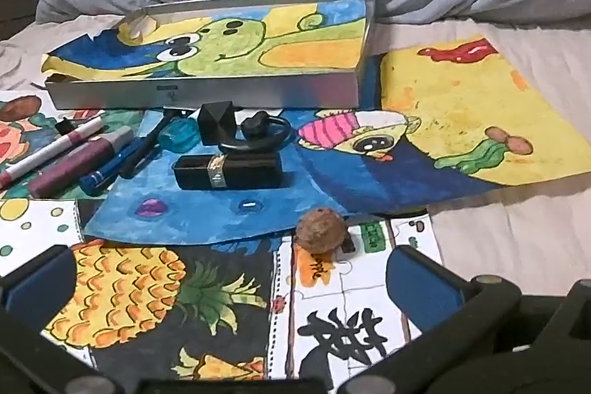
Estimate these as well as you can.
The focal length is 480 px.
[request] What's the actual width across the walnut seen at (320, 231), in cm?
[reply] ~2.7 cm
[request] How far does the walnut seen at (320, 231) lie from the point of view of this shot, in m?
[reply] ~0.258 m
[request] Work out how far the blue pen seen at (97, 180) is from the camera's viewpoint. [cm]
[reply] ~37.6 cm
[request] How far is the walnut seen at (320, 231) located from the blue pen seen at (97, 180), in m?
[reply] ~0.199 m
